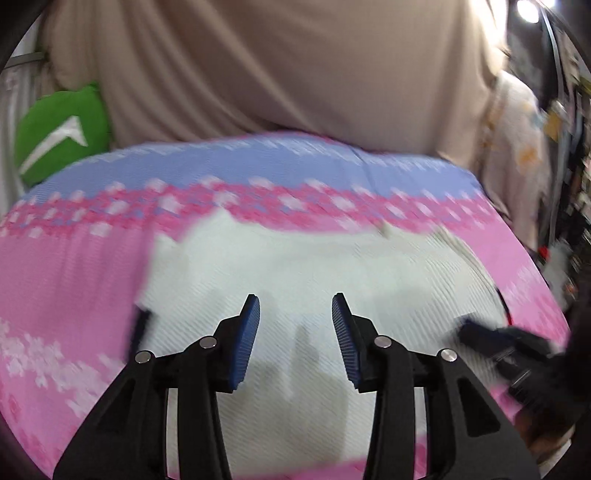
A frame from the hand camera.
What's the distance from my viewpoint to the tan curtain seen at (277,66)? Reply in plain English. From the lens, the tan curtain seen at (277,66) is about 40.2 centimetres away.
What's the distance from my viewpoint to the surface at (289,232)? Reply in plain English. From the lens, the surface at (289,232) is about 29.7 centimetres away.
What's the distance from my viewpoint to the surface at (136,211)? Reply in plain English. From the lens, the surface at (136,211) is about 28.0 centimetres away.
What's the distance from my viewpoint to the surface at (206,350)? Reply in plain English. From the lens, the surface at (206,350) is about 7.0 centimetres away.
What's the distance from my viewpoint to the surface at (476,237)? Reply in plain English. From the lens, the surface at (476,237) is about 38.8 centimetres away.
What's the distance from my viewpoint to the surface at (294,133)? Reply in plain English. From the lens, the surface at (294,133) is about 55.3 centimetres away.
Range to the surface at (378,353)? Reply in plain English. Seen from the camera, the surface at (378,353) lies at a depth of 7.1 centimetres.
